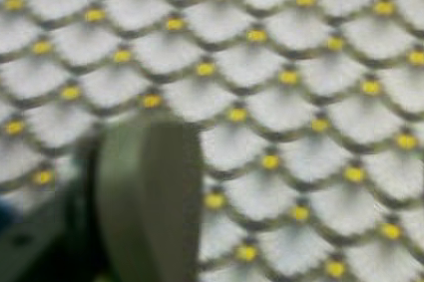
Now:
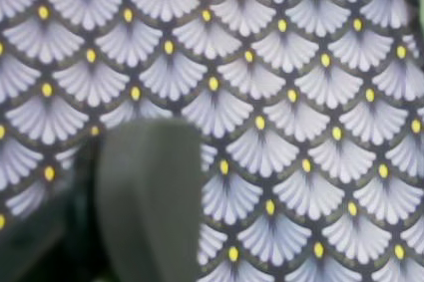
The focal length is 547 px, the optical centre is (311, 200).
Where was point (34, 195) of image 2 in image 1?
[371, 247]
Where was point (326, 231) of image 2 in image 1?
out of view
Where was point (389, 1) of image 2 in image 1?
out of view
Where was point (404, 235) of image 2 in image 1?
out of view
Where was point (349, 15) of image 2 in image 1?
out of view
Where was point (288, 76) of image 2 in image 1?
out of view
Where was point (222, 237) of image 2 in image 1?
out of view
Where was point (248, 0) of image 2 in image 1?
out of view
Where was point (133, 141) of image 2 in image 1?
on the gripper
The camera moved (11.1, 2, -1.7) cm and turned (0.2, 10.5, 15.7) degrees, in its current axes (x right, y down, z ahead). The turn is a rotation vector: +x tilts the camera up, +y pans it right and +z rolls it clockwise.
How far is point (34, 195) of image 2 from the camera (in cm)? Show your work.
Same point in image 1: (371, 247)
Lens distortion: small
With the camera's turn undone = (371, 247) rotated by (-0.2, -10.5, -15.7) degrees = (282, 244)
Disparity in x = 282 - 34 = 248 px
Pixels from centre = 282 - 311 = -29 px
Depth = (focal length × move right - pixels from centre × move ahead) / disparity = (547 × 11.1 - (-29) × (-1.7)) / 248 = (6071.7 - 49.3) / 248 = 6022.4 / 248 = 24.3 cm
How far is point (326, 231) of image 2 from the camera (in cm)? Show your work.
Same point in image 1: out of view, so can't triangulate
Depth by eye ≈ 24.8 cm
